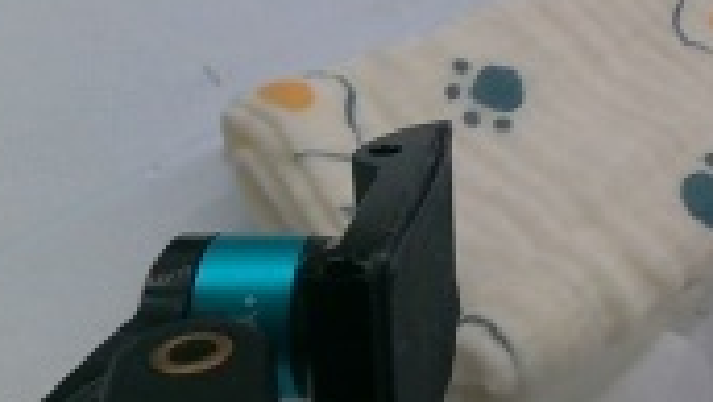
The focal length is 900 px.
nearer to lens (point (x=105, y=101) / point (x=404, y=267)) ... Point (x=404, y=267)
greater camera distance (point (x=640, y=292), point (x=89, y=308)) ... Point (x=89, y=308)
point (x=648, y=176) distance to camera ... 14.7 cm
